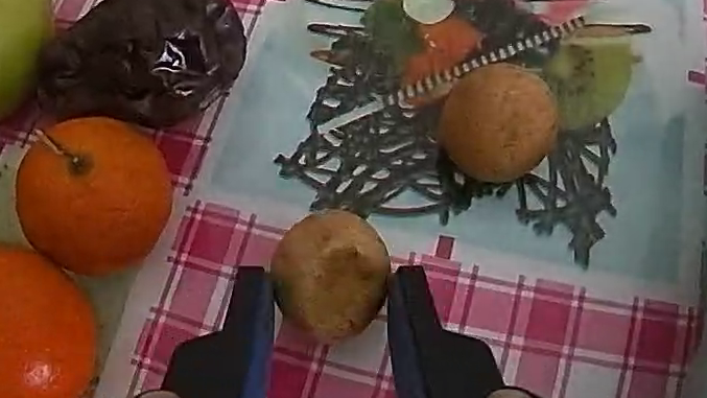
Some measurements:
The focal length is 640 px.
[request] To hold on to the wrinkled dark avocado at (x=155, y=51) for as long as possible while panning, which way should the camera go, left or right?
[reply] left
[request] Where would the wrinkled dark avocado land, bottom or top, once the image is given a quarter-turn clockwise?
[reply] top
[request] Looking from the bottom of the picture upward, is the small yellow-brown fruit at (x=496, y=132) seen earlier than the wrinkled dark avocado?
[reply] yes
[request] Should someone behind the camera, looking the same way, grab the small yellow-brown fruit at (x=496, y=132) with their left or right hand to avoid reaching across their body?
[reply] right
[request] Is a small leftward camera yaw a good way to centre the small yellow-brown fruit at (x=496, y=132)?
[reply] no
